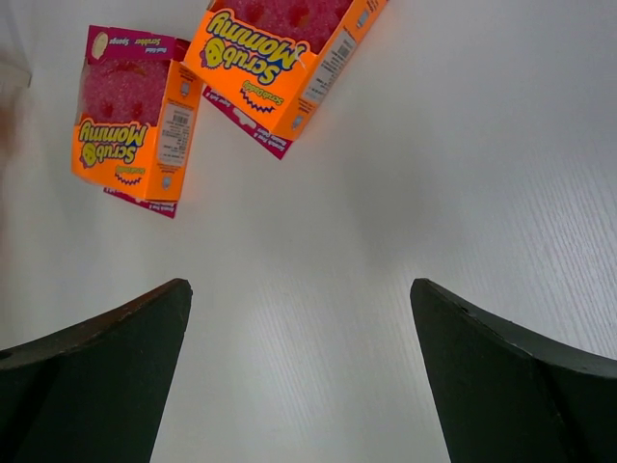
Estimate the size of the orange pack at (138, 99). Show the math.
Actual size ≈ 13.2 cm
Opposite edges: (124, 193), (149, 33)
Apparent size = sqrt((149 - 124)^2 + (193 - 33)^2) = 162 px
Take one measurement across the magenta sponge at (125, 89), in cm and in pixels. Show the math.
Actual size ≈ 5.2 cm
Opposite edges: (124, 122), (126, 60)
Apparent size = sqrt((126 - 124)^2 + (122 - 60)^2) = 62 px
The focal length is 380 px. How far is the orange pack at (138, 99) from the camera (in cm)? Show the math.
Depth = focal length * actual size / apparent size = 380 * 13.2 / 162 = 31.0 cm
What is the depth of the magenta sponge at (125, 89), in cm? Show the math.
Depth = focal length * actual size / apparent size = 380 * 5.2 / 62 = 31.9 cm
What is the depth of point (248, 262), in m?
0.325
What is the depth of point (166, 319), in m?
0.126
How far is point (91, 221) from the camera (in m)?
0.402
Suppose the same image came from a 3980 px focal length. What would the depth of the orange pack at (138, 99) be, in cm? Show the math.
Depth = focal length * actual size / apparent size = 3980 * 13.2 / 162 = 324.3 cm
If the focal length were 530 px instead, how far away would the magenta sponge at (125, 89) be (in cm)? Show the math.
Depth = focal length * actual size / apparent size = 530 * 5.2 / 62 = 44.5 cm
